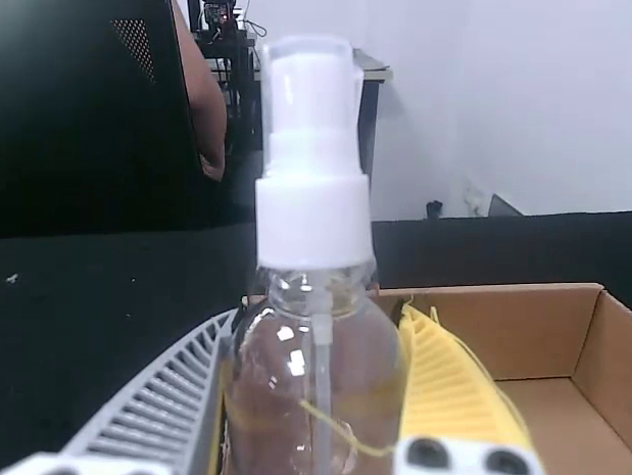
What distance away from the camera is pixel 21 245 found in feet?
1.147

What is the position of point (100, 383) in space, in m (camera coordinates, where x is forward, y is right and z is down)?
(0.230, -0.107, 0.072)

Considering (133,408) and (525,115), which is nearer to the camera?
(133,408)

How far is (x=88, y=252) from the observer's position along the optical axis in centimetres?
34.2

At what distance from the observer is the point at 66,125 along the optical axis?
53.1cm

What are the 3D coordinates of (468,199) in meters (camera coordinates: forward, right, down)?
(1.426, 0.463, -0.115)

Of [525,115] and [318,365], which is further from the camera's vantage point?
[525,115]

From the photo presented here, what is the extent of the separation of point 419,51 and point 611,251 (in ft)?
3.964

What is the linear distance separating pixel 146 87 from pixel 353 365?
1.691 feet

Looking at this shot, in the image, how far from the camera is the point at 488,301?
199 millimetres

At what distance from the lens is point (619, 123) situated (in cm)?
83.5

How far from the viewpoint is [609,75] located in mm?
843

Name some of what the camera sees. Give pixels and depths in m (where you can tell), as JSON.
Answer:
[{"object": "cardboard box", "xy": [521, 321], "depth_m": 0.203}, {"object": "clear bottle", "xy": [311, 373]}]

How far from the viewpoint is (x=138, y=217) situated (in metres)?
0.606

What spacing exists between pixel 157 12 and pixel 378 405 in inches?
20.18

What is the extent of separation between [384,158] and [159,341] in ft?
4.531

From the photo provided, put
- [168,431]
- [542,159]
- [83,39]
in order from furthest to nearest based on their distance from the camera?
[542,159] → [83,39] → [168,431]

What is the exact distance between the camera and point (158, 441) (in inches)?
3.19
